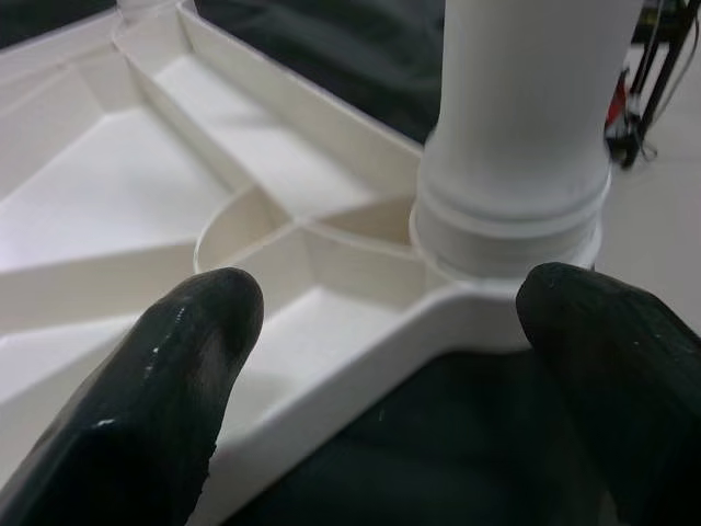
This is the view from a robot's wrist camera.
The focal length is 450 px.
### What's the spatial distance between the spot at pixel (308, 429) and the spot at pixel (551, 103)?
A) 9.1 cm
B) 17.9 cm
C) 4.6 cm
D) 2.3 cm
A

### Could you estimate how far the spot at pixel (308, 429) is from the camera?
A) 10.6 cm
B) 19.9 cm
A

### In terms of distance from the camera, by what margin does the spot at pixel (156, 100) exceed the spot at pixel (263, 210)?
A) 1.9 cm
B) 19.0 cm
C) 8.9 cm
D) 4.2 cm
C

